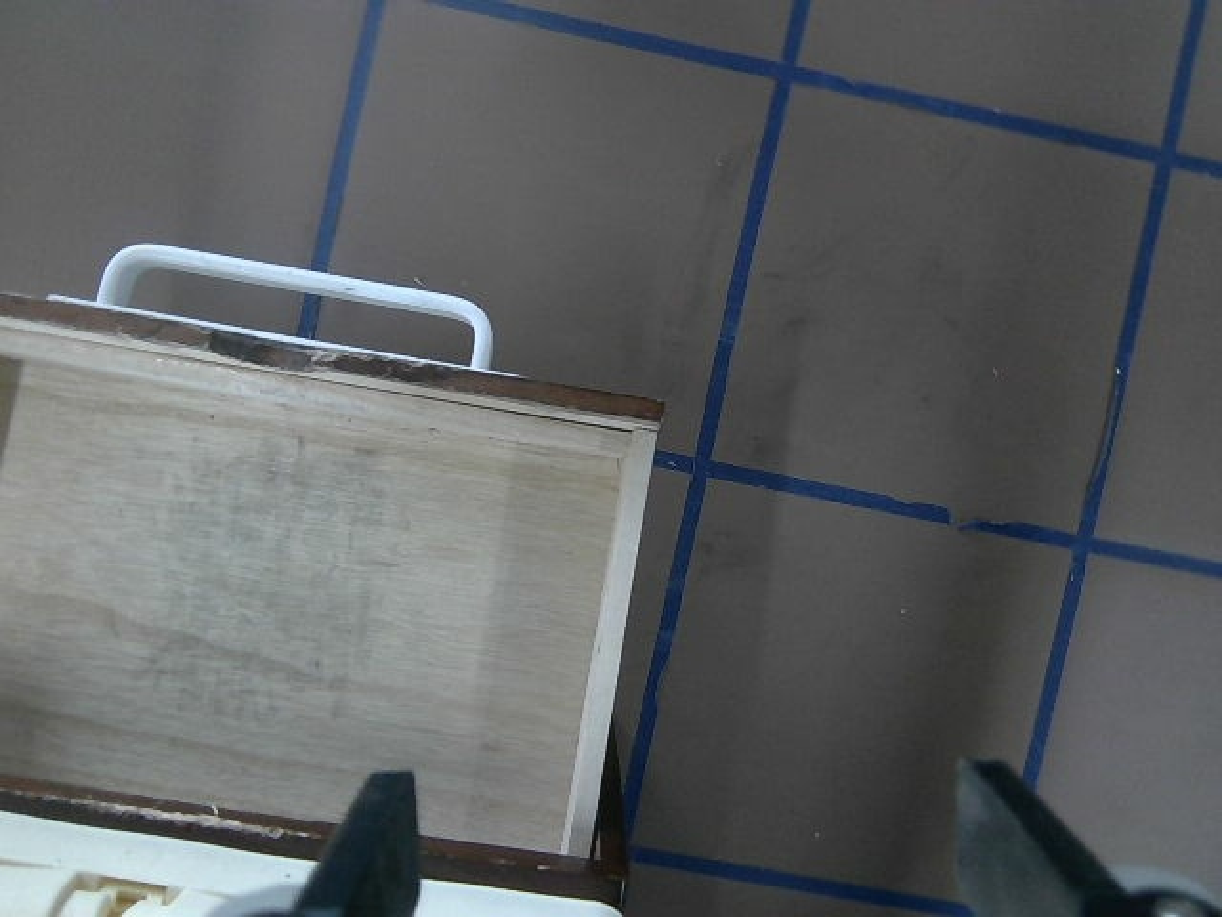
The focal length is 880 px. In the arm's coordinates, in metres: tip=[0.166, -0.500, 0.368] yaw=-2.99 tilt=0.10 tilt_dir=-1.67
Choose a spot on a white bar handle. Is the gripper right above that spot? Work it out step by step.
White bar handle: pixel (138, 258)
Going straight down, the gripper lands at: (632, 597)
Offset right in the picture ≈ -0.209 m
Offset up in the picture ≈ 0.148 m
Picture right, in the arm's axes = (cos(yaw), sin(yaw)) = (cos(-2.99), sin(-2.99)) = (-0.989, -0.151)
Picture up, in the arm's axes = (-sin(yaw), cos(yaw)) = (0.151, -0.989)
Move = offset right × picture right + offset up × picture up = -0.209 × (-0.989, -0.151) + 0.148 × (0.151, -0.989) = (0.229, -0.115) m
Target = tip + move = (0.166, -0.500) + (0.229, -0.115) = (0.395, -0.615) m
Distance to move = √(0.229² + (-0.115)²) = 0.256 m
Lined up (within 0.02 m)? 0.256 ≥ 0.02, so no
